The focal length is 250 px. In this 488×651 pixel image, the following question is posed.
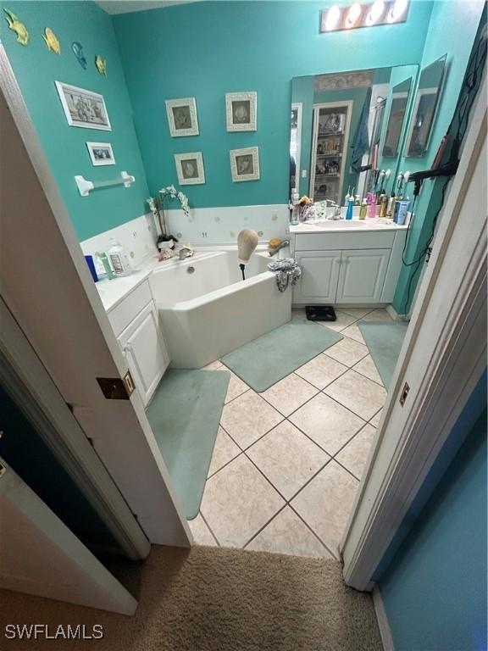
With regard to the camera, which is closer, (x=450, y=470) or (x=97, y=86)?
(x=450, y=470)

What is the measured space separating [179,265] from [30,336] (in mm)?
2100

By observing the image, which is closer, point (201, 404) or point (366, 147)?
point (201, 404)

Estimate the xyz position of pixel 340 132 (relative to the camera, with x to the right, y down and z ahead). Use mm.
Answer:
(927, -1858, 2443)

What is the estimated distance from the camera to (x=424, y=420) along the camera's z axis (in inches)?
21.2

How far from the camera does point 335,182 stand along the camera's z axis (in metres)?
2.65

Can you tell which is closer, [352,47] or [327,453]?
[327,453]

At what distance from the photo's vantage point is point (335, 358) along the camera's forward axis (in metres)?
2.16

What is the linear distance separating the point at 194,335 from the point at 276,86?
93.2 inches

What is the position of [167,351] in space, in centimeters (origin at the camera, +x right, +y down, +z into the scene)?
(-64, 22, 212)

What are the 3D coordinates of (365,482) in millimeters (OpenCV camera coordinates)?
(403, 521, 841)

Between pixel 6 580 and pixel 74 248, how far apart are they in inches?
45.7

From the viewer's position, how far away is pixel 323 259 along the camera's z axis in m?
2.53

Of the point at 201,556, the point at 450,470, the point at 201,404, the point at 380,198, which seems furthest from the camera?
the point at 380,198

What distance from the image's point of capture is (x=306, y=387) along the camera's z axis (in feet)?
6.27

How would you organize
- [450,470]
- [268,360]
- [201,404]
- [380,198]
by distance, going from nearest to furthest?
[450,470] < [201,404] < [268,360] < [380,198]

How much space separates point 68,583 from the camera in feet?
2.61

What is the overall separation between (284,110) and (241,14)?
74 cm

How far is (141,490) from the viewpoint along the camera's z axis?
0.91 m

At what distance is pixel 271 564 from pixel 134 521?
609 millimetres

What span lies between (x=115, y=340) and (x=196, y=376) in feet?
4.94

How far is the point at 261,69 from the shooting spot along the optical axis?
2.26 meters

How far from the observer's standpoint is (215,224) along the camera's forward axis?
288 cm
